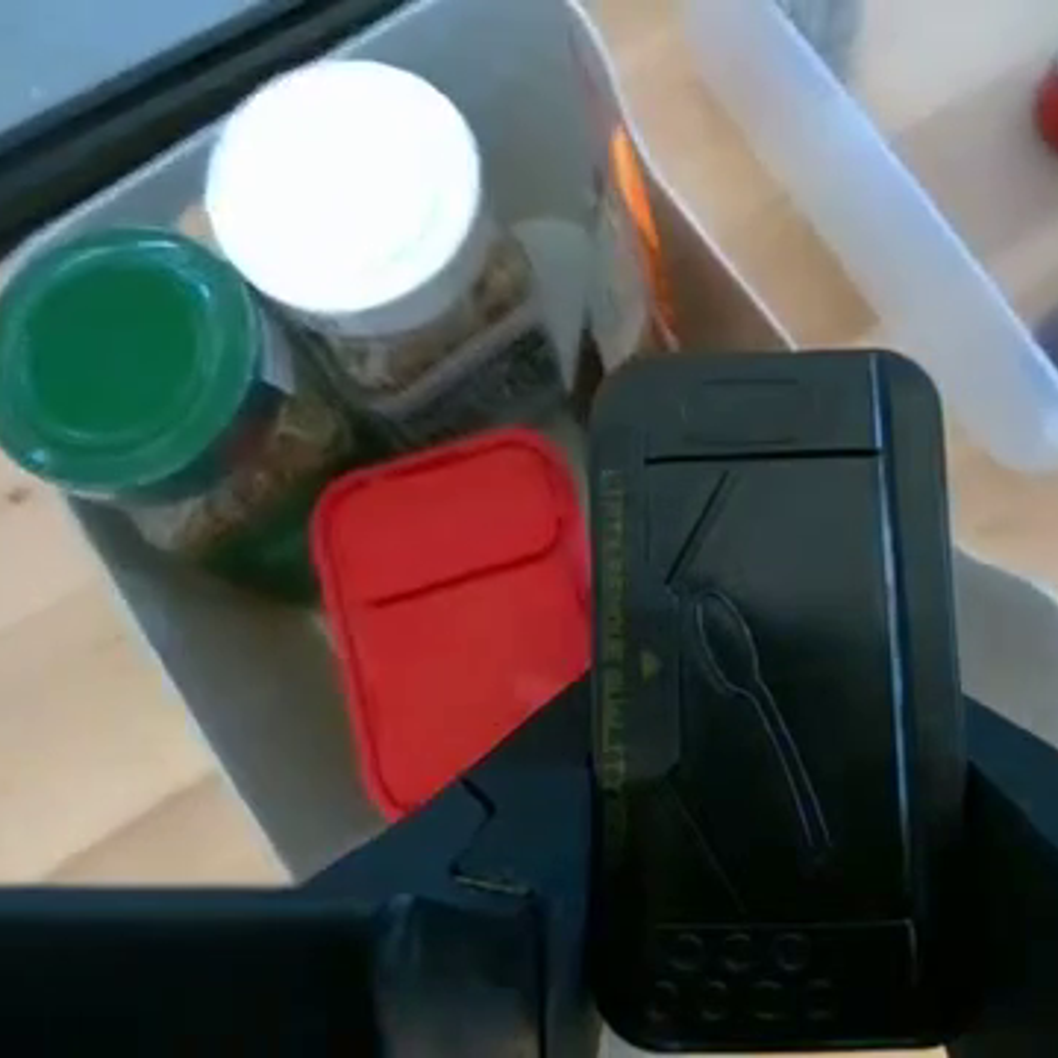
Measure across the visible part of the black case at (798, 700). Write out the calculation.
Actual size ≈ 3.0 cm
Opposite edges: (598, 700), (959, 700)
Apparent size = 959 - 598 = 361 px
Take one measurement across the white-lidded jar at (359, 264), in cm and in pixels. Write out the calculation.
Actual size ≈ 3.7 cm
Opposite edges: (274, 302), (487, 210)
Apparent size = √((487 - 274)² + (302 - 210)²) = 232 px
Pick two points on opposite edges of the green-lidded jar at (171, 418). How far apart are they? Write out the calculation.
Actual size ≈ 4.0 cm
Opposite edges: (121, 507), (247, 288)
Apparent size = √((247 - 121)² + (507 - 288)²) = 253 px
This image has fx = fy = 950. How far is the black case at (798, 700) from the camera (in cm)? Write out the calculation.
Distance from the camera = focal length × actual size / apparent size = 950 × 3.0 / 361 = 7.9 cm
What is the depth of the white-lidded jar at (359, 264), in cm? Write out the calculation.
Distance from the camera = focal length × actual size / apparent size = 950 × 3.7 / 232 = 15.2 cm
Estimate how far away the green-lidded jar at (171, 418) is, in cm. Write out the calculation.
Distance from the camera = focal length × actual size / apparent size = 950 × 4.0 / 253 = 15.0 cm
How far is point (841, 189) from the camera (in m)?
0.235
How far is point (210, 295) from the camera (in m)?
0.150
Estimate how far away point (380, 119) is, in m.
0.154
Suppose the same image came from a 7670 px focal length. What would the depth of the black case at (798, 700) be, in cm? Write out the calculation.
Distance from the camera = focal length × actual size / apparent size = 7670 × 3.0 / 361 = 63.7 cm
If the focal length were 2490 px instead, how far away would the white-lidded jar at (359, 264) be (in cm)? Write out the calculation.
Distance from the camera = focal length × actual size / apparent size = 2490 × 3.7 / 232 = 39.7 cm
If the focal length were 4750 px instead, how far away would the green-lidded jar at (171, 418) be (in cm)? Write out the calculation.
Distance from the camera = focal length × actual size / apparent size = 4750 × 4.0 / 253 = 75.1 cm
